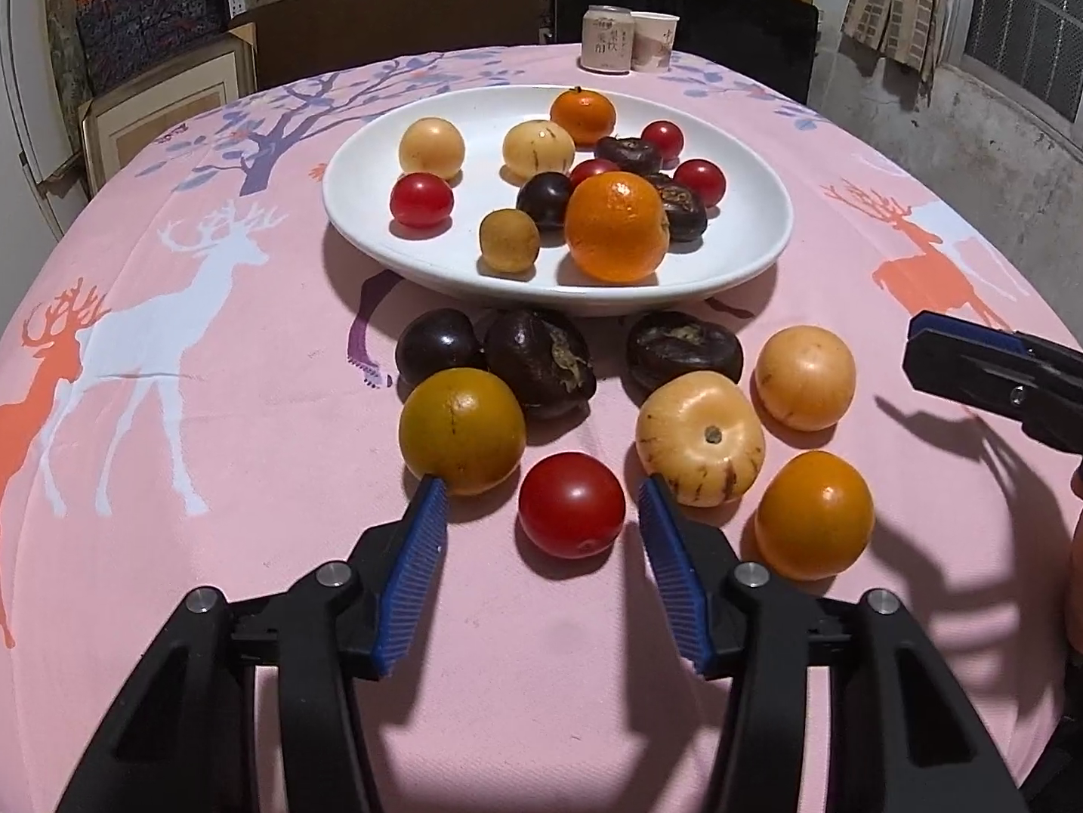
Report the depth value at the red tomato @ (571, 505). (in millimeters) 116 mm.
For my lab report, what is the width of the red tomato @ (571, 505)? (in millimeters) 29 mm.
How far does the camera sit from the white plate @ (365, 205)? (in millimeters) 222 mm.
